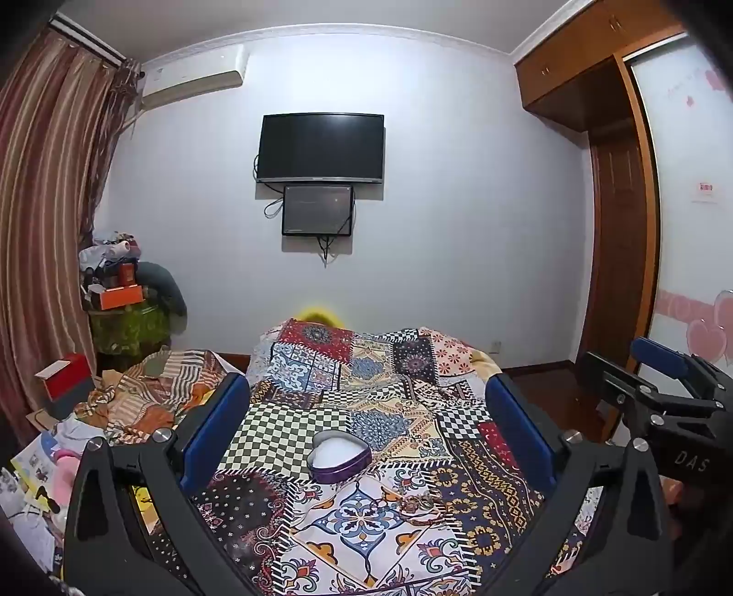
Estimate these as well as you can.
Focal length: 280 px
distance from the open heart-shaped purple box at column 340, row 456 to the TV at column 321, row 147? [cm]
152.9 centimeters
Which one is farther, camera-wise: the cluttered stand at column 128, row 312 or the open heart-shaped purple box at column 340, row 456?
the cluttered stand
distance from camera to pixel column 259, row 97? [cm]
138.8 centimeters
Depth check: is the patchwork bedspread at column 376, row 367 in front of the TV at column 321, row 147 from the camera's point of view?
yes
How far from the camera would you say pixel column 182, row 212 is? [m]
1.474 meters
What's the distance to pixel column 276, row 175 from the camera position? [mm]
1440 millimeters
